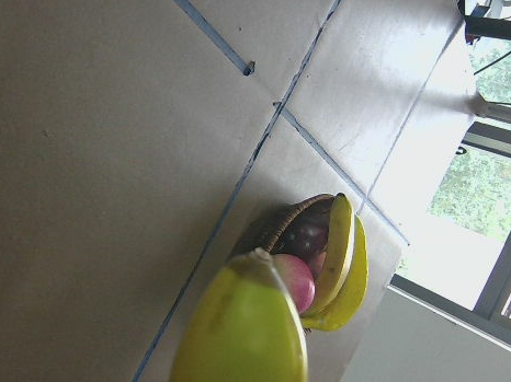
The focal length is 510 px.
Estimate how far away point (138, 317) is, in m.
0.576
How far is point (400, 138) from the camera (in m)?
0.971
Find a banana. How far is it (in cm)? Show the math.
Position in the image: (239, 365)
Opposite edges: (184, 333), (303, 333)
Apparent size = 303 - 184 = 119 px
Physical size ~ 3.1 cm
Depth = focal length * physical size / apparent size = 510 * 3.1 / 119 = 13.3 cm
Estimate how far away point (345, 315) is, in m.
0.767
